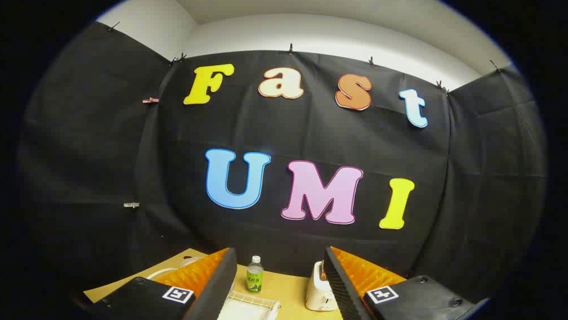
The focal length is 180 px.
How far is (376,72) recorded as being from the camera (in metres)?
0.853

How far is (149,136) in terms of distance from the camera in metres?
0.880

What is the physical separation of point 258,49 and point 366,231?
1.328 m

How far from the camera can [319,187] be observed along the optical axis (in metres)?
0.795

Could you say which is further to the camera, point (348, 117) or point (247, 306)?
point (348, 117)

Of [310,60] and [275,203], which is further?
[310,60]

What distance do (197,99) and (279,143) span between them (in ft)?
1.877

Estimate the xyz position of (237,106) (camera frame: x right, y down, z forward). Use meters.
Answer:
(-0.234, -0.316, 0.883)

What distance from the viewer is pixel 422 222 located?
0.727 meters

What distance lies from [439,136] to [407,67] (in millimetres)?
559

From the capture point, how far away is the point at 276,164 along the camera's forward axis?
2.706 ft

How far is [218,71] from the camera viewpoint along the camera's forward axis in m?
0.931

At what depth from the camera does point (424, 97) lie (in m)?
0.806

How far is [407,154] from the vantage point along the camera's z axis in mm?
782

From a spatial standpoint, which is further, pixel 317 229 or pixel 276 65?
pixel 276 65

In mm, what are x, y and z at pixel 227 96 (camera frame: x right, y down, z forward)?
(-301, -395, 899)

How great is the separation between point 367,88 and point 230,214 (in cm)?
101.3

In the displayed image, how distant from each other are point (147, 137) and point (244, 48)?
2.872 ft

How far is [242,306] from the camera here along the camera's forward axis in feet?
1.321

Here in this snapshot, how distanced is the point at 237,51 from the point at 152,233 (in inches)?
53.97

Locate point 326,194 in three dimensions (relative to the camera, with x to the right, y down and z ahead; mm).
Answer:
(191, 174, 788)
